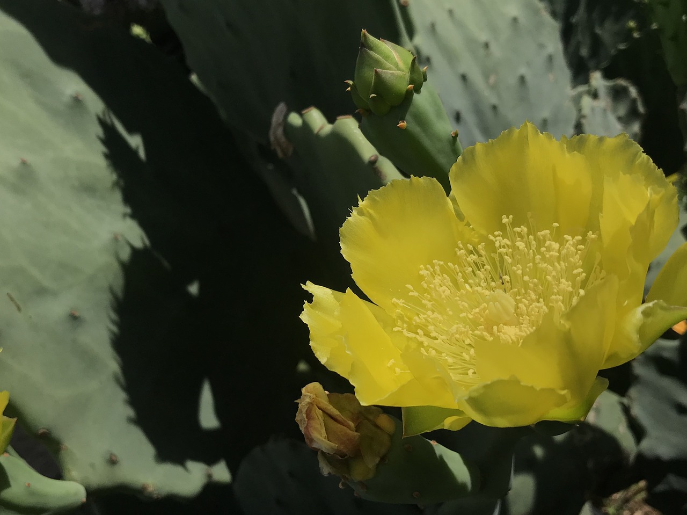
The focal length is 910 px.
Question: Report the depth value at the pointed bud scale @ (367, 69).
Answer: 8.2 inches.

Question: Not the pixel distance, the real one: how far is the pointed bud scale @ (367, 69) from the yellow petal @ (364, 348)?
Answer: 2.5 inches.

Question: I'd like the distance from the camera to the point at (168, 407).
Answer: 11.2 inches.

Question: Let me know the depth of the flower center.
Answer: 8.3 inches.

